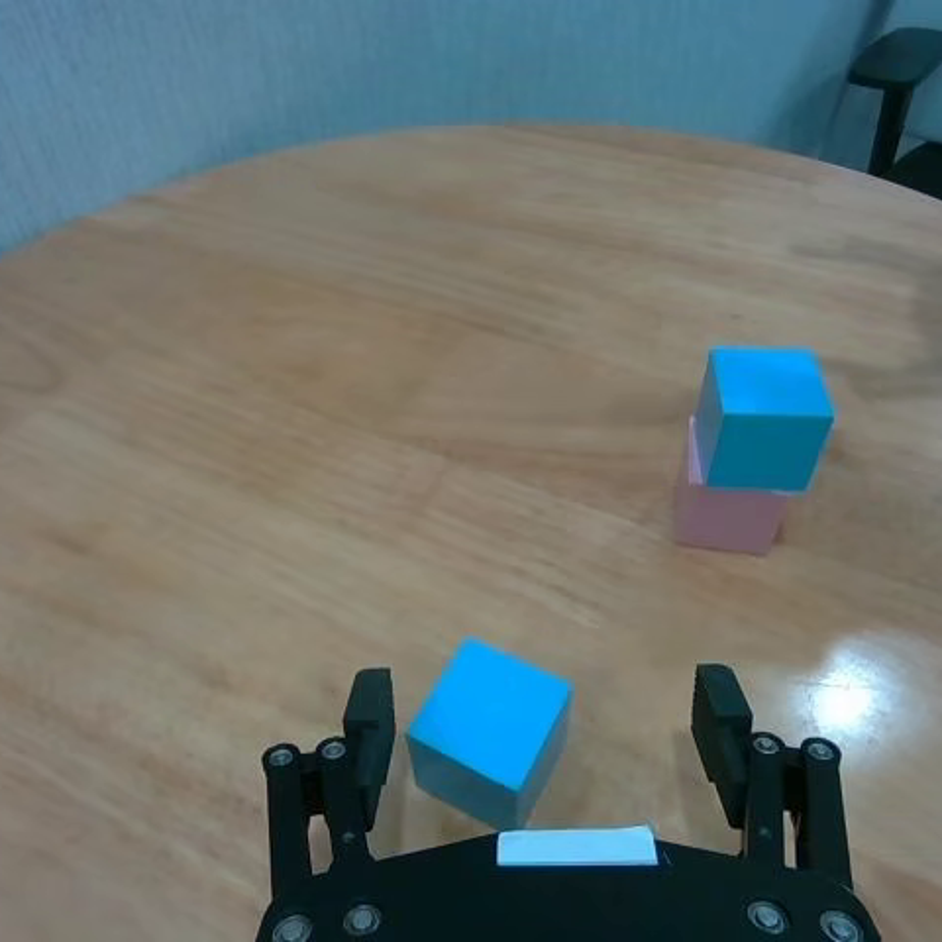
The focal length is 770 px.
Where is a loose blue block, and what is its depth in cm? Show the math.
Location: (489, 732)
Opposite edges: (451, 806), (526, 662)
Apparent size = √((526 − 451)² + (806 − 662)²) = 162 px
Actual size ≈ 4.1 cm
Depth = focal length × actual size ÷ apparent size = 770 × 4.1 ÷ 162 = 19.5 cm
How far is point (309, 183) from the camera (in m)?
0.433
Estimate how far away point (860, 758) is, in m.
0.202
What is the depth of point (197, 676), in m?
0.222
